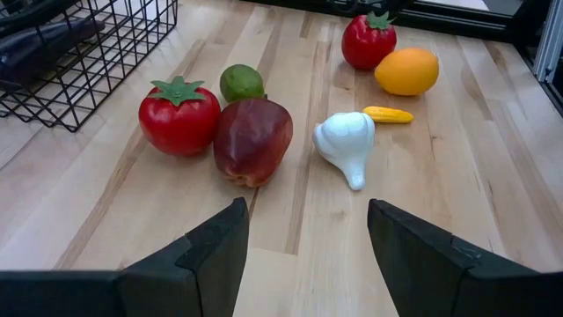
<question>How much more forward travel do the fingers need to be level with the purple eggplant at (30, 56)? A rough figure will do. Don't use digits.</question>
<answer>twenty-three centimetres</answer>
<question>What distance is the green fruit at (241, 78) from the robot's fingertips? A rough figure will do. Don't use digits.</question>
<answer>twenty-two centimetres</answer>
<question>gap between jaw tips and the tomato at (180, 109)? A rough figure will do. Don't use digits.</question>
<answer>seventeen centimetres</answer>
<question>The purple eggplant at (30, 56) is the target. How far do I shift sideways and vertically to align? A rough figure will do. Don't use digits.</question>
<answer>left by twenty-nine centimetres; up by six centimetres</answer>
